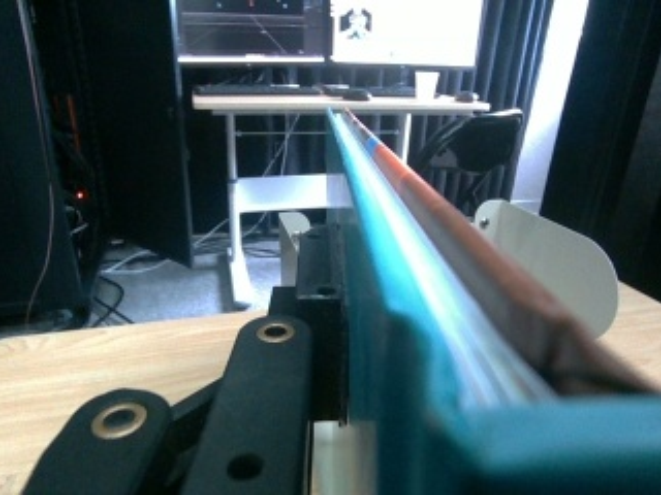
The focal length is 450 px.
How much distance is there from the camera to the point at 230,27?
1.689 m

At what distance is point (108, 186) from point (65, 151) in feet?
0.747

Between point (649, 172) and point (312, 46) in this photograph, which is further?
point (312, 46)

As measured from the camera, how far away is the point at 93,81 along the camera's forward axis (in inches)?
67.40

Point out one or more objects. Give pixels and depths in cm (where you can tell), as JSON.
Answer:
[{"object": "white rack divider", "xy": [554, 262], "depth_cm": 35.3}, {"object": "book", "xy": [418, 238]}]

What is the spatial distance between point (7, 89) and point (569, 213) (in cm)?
168.6

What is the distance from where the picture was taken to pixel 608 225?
1.461 metres

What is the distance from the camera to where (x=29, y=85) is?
112.7cm

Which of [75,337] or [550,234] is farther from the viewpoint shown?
[75,337]

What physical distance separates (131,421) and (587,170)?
5.312 ft

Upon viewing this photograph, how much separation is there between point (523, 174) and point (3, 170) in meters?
2.363

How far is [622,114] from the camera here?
4.303 feet

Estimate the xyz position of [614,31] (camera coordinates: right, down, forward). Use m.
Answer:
(0.809, -0.616, 1.288)

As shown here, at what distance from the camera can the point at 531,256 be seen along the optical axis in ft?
1.238

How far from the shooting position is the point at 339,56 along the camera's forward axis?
1795mm

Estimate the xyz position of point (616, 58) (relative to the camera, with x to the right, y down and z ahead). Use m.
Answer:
(0.821, -0.543, 1.298)

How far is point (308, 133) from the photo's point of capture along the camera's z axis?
2091 millimetres

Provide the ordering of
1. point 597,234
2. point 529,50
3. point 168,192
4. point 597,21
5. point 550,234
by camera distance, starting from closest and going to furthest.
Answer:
1. point 550,234
2. point 597,21
3. point 597,234
4. point 168,192
5. point 529,50
